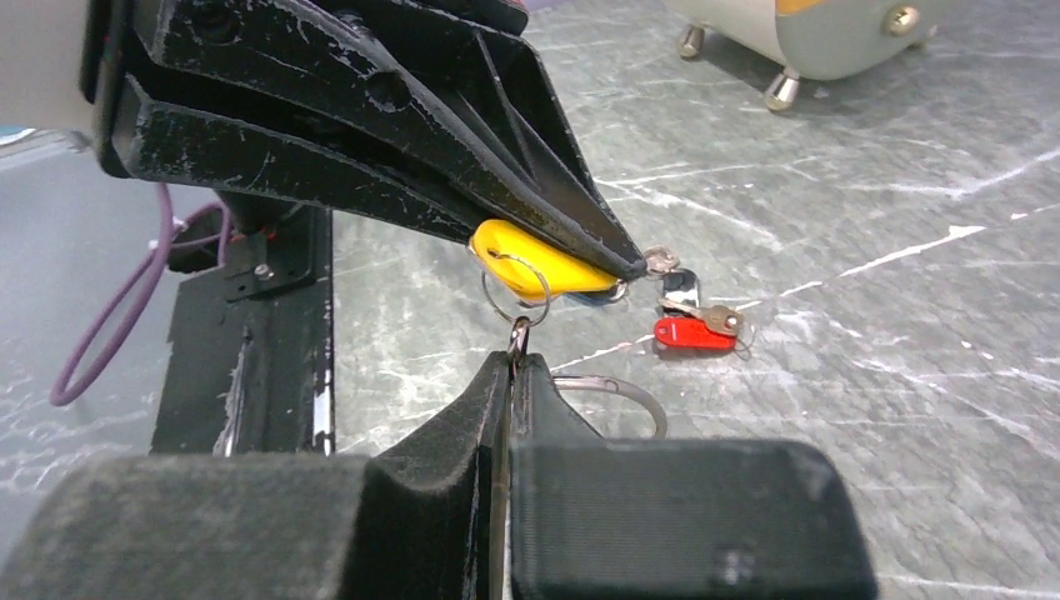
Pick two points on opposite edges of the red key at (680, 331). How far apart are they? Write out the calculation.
Real span: about 4.1 cm
Opposite edges: (654, 330), (723, 335)
Span in the image = sqrt((723 - 654)^2 + (335 - 330)^2) = 69 px
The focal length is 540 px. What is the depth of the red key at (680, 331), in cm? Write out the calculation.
Depth = focal length * real span / span in the image = 540 * 4.1 / 69 = 32.1 cm
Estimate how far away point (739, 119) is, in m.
0.457
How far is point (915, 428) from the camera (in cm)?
27.3
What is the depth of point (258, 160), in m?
0.121
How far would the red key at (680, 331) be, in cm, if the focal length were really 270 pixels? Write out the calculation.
Depth = focal length * real span / span in the image = 270 * 4.1 / 69 = 16.0 cm
